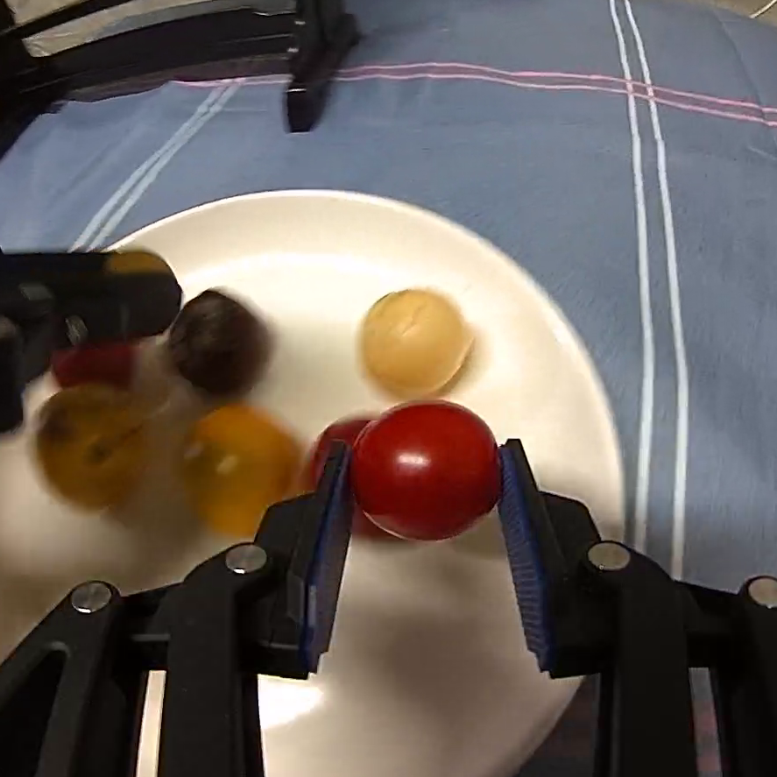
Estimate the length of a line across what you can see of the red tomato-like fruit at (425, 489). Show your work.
Actual span ≈ 3.0 cm
Opposite edges: (420, 403), (429, 541)
Apparent span = √((429 - 420)² + (541 - 403)²) = 138 px
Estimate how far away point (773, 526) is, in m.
0.148
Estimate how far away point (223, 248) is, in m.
0.233
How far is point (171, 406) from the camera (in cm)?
20.3
